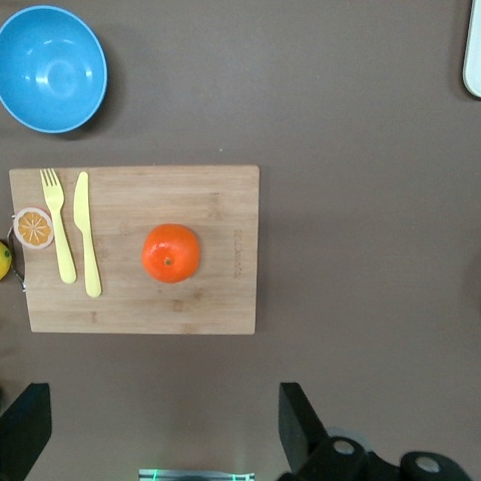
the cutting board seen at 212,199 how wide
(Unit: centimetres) 28.8 centimetres.
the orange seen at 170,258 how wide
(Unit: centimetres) 7.1 centimetres.
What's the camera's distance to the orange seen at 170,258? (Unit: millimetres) 474 millimetres.
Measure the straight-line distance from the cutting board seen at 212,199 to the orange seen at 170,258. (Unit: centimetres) 9.8 centimetres.
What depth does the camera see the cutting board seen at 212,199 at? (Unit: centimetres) 50.9 centimetres.
